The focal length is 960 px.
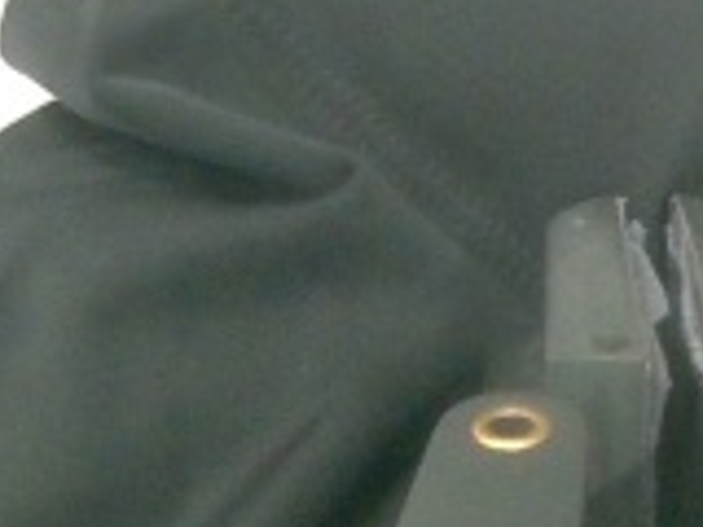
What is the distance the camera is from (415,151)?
15.1cm

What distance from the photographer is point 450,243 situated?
146mm

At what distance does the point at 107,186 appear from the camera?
161mm

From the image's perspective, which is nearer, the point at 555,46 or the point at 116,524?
the point at 116,524

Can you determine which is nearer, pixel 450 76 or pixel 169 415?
pixel 169 415

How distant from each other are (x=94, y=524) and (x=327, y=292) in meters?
0.045

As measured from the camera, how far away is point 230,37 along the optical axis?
161mm

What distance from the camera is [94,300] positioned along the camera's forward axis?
141mm

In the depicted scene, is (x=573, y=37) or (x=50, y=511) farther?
(x=573, y=37)

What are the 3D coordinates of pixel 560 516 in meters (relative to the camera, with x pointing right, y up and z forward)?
(0.014, -0.017, 0.063)

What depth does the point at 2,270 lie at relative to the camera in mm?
149

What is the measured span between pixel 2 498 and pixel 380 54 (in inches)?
3.19

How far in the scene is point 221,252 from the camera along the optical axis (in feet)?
0.481

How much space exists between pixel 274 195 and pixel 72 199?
31 millimetres

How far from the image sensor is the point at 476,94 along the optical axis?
14.7cm

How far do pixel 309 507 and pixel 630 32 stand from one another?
0.279 feet

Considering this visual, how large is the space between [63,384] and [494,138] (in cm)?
6.9

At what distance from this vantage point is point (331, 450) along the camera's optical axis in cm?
12.4

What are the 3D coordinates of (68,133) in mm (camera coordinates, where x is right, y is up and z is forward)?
(-46, 22, 170)

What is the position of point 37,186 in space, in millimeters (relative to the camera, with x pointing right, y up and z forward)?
(-48, 12, 163)
